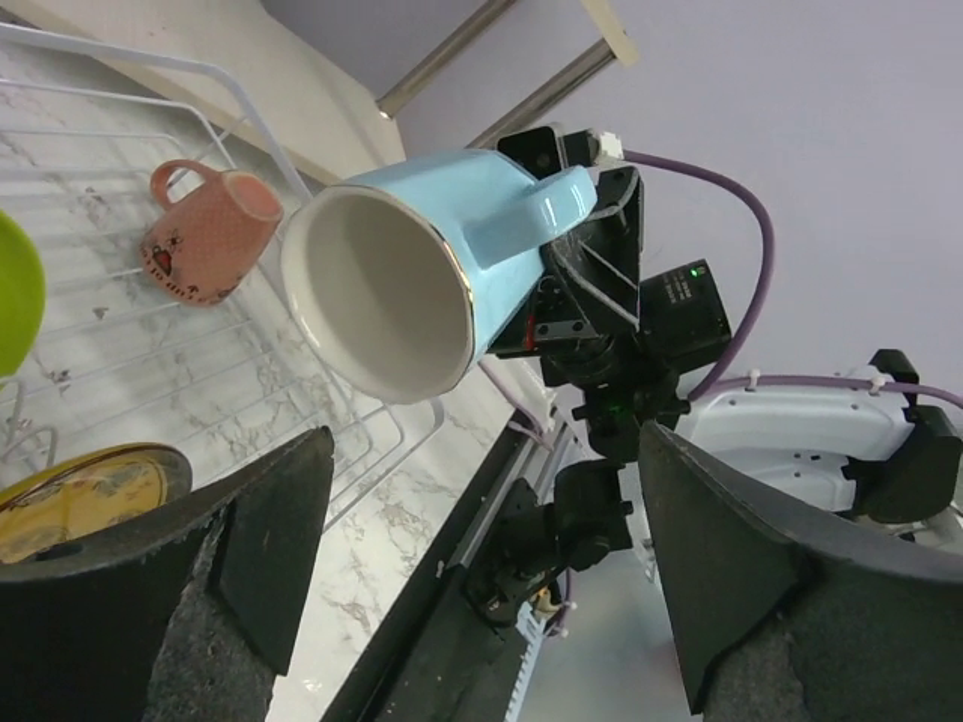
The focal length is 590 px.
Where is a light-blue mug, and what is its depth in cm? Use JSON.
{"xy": [410, 262], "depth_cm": 21.5}
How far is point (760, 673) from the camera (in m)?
0.080
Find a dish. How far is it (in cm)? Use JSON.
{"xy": [21, 271], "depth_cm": 26.7}
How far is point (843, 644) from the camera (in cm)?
6.2
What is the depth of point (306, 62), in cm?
63.4
